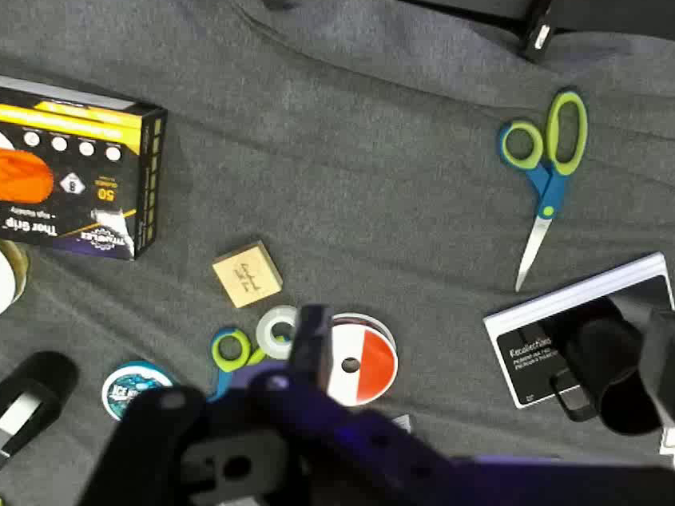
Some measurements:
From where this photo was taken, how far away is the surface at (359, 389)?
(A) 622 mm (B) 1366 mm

A

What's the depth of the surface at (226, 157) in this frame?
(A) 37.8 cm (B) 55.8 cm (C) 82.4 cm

B

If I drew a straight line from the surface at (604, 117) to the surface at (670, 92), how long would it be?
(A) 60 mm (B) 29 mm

A

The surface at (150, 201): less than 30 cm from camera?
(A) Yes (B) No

B

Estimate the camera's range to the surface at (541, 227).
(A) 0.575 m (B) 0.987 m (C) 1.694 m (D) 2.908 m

A

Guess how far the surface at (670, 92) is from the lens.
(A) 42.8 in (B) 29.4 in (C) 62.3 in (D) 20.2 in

D

